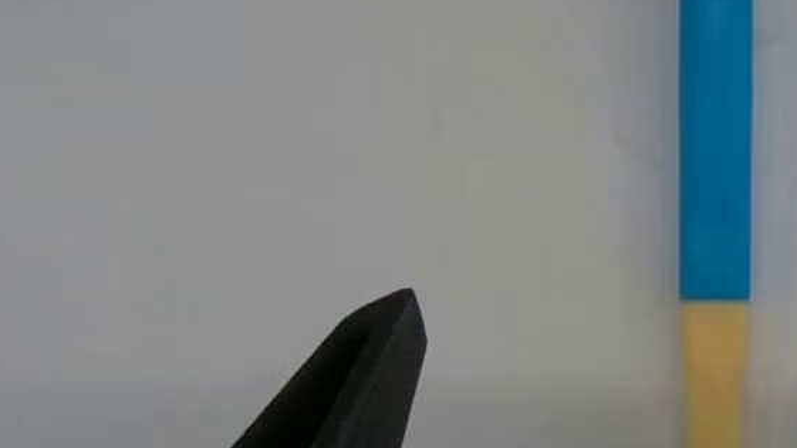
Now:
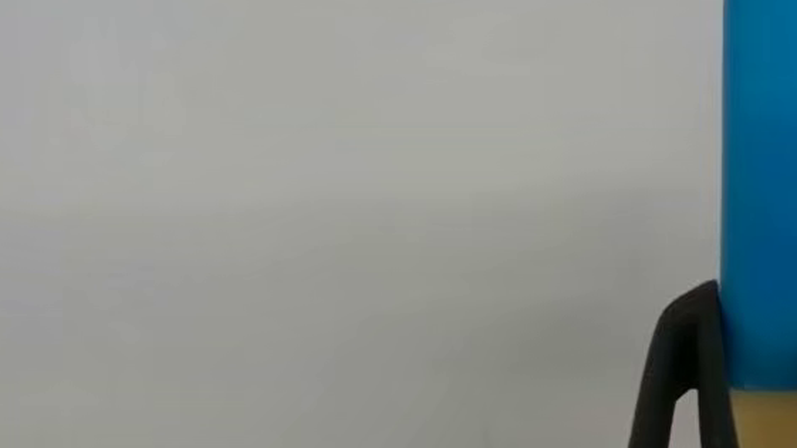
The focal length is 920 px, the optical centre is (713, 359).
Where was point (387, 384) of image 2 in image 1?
[357, 94]
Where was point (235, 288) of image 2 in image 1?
[226, 4]
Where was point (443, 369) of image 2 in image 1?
[411, 79]
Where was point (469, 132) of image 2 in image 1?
out of view
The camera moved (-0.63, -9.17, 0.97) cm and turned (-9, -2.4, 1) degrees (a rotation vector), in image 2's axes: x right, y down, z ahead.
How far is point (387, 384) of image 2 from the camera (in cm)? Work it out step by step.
Match in image 1: (357, 94)
Lens distortion: small
With the camera's turn undone = (357, 94) rotated by (9, 2.4, -1) degrees = (375, -59)
Shift in y = -59 - 384 = -443 px
Pixels from centre = -59 - 359 = -418 px
Depth = (focal length * move down - pixels from centre * move ahead) / shift = (920 * (-9.17) - (-418) * 0.97) / (-443) = (-8436.4 - (-405.46)) / (-443) = -8030.94 / (-443) = 18.1 cm
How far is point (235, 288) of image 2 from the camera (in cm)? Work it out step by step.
Match in image 1: (226, 4)
Lens distortion: small
With the camera's turn undone = (226, 4) rotated by (9, 2.4, -1) degrees = (232, -155)
Shift in y = -155 - 288 = -443 px
Pixels from centre = -155 - 359 = -514 px
Depth = (focal length * move down - pixels from centre * move ahead) / shift = (920 * (-9.17) - (-514) * 0.97) / (-443) = (-8436.4 - (-498.58)) / (-443) = -7937.82 / (-443) = 17.9 cm
